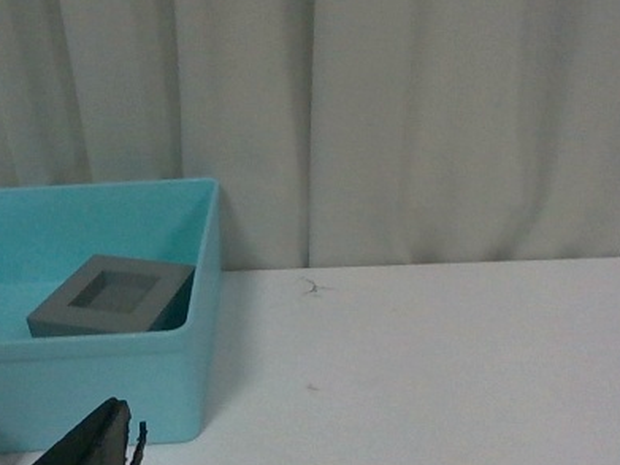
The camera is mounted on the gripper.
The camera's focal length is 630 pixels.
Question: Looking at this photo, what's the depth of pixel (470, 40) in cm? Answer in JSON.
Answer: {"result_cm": 53}

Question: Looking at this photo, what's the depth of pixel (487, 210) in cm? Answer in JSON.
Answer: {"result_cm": 61}

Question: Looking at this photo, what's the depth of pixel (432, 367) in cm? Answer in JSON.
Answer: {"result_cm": 50}

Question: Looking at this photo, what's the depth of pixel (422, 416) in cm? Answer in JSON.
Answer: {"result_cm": 45}

